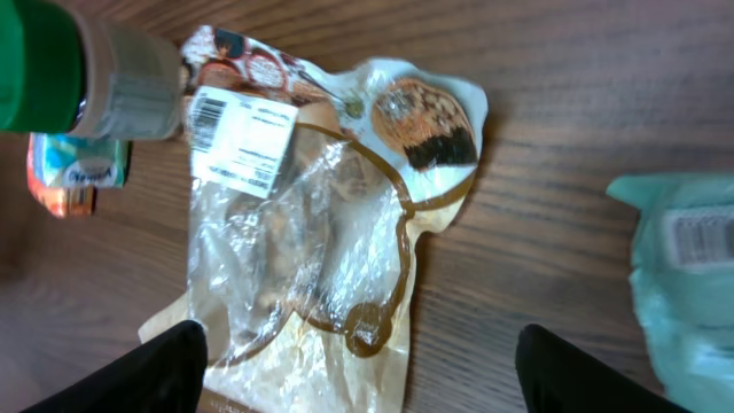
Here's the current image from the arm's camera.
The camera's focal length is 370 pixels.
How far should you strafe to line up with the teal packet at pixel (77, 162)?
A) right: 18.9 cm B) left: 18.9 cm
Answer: B
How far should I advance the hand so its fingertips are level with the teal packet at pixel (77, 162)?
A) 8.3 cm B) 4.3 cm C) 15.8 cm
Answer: C
